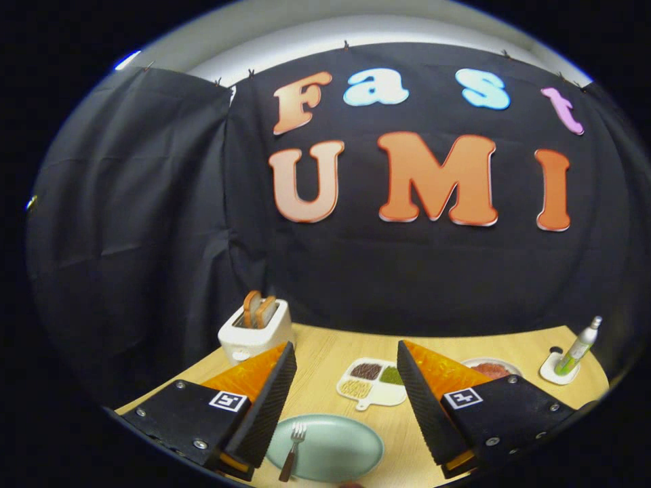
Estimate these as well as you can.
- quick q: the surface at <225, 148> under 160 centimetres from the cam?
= yes
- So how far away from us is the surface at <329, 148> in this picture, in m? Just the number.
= 0.700
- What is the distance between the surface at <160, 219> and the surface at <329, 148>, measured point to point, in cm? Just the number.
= 70.4
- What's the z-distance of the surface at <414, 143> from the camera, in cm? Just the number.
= 57.5
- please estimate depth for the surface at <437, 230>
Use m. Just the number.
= 0.607
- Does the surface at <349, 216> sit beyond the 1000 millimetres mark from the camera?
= no
